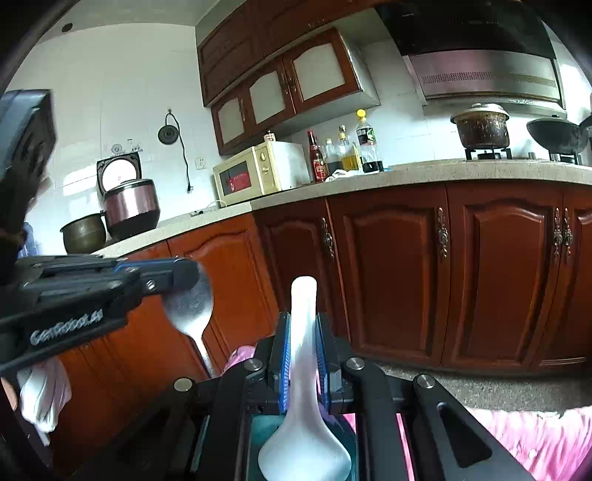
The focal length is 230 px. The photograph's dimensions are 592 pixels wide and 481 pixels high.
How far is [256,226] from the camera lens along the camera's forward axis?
103.8 cm

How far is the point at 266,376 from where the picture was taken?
0.262 ft

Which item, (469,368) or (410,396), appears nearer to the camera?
(410,396)

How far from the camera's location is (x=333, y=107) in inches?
37.81

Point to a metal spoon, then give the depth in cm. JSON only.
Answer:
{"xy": [190, 307], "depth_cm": 13.2}

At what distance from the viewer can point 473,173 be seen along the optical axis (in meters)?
0.433

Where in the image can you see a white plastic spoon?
(303, 425)

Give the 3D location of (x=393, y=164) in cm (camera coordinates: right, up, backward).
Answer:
(51.0, 52.6, -105.9)

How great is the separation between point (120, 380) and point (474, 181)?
128.9 cm

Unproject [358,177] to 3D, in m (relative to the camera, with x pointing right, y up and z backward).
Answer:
(0.187, 0.265, -0.654)

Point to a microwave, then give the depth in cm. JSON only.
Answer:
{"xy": [259, 174], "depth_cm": 113.9}

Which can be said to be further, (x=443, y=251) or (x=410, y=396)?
(x=443, y=251)

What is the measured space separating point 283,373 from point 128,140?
1.528 metres

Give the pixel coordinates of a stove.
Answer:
(489, 155)

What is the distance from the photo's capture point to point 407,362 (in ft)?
2.589

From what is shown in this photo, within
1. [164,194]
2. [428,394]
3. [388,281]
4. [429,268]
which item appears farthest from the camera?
[164,194]

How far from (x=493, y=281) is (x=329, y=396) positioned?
719mm

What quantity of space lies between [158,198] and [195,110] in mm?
710

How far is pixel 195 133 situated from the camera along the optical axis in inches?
50.25

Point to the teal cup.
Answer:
[259, 433]

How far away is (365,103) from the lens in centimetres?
92.4

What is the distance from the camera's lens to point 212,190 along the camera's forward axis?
1423mm
